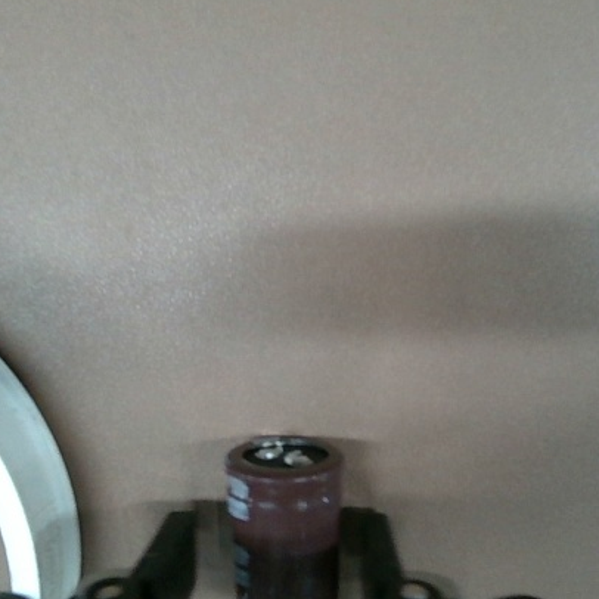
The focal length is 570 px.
fingertip-to-dark brown cylindrical capacitor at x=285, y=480 distance: 5 centimeters
